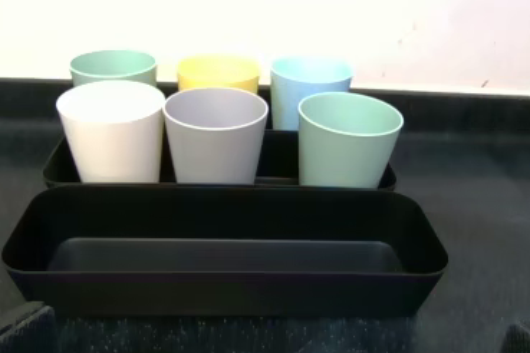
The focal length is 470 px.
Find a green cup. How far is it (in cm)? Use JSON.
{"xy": [329, 112], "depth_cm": 36.8}
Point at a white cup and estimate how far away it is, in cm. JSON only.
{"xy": [109, 108], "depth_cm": 36.5}
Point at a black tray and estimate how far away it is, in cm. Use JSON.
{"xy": [118, 251], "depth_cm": 33.2}
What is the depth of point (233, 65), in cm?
43.2
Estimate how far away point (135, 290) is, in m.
0.26
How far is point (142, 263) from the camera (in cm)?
32.5
